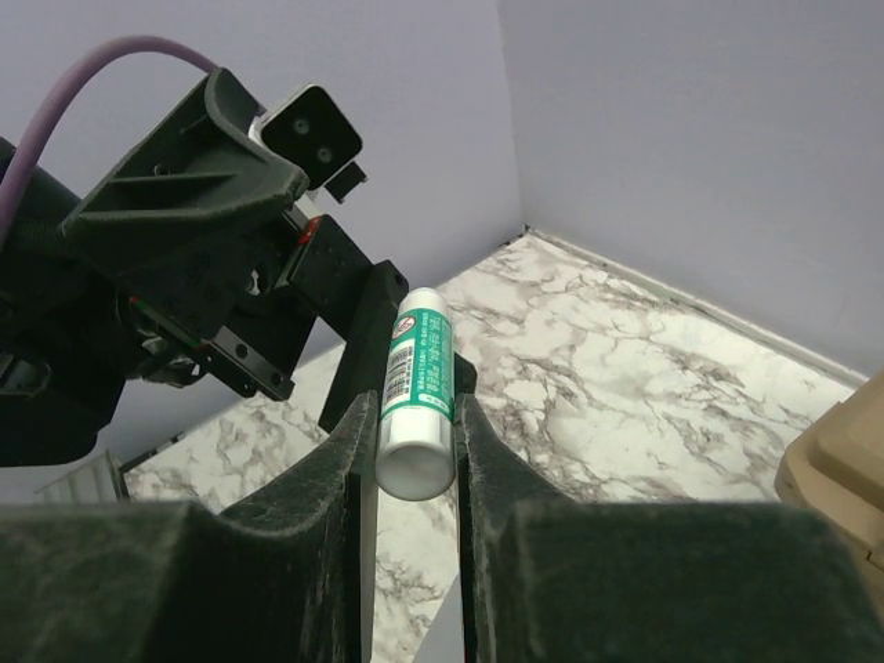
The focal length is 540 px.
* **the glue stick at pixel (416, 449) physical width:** 2 cm.
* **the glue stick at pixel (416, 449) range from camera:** 12 cm.
